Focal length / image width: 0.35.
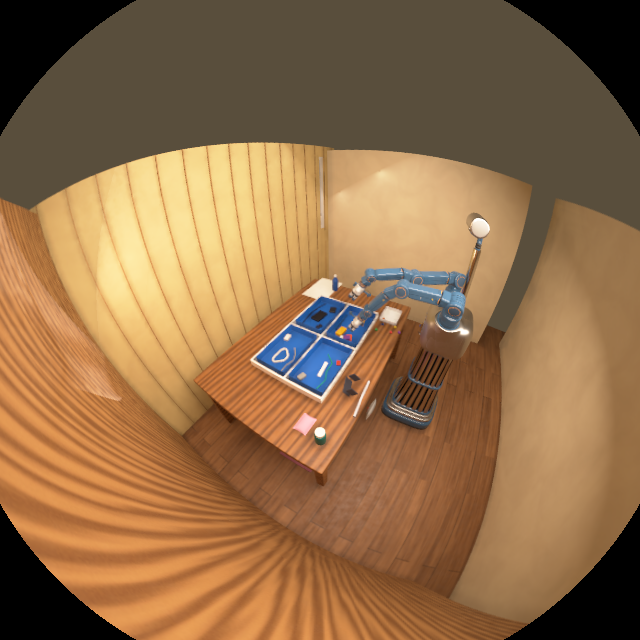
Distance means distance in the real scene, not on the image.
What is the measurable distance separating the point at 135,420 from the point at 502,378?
358.9cm

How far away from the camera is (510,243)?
179.3 centimetres

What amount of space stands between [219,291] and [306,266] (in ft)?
4.55

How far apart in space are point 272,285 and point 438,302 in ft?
5.96

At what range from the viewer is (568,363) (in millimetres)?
918

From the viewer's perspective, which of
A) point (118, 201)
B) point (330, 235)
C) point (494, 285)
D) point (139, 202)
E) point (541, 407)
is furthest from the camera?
point (330, 235)

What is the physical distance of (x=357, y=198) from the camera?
101.55 inches

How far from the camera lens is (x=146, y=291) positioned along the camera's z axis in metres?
1.22

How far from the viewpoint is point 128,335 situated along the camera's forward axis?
3.825 ft

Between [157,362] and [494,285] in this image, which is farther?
[494,285]

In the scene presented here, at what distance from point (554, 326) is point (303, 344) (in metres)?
2.40

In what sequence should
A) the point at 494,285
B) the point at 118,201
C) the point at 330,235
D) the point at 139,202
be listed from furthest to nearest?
the point at 330,235
the point at 494,285
the point at 139,202
the point at 118,201

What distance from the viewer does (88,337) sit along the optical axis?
801mm

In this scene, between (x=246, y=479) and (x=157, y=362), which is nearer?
(x=157, y=362)

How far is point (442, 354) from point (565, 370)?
1178mm

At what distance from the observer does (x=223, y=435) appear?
6.119ft

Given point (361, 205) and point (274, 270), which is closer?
point (274, 270)

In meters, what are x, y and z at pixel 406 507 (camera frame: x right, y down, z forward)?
(0.721, 1.562, 1.288)

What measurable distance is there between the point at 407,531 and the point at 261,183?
130.07 inches

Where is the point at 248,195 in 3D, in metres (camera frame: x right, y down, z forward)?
(-0.640, -1.114, 1.707)

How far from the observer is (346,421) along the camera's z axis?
128.2 cm

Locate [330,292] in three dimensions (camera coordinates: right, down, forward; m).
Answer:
(0.115, -0.301, 2.423)

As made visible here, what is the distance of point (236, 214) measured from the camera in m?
1.69
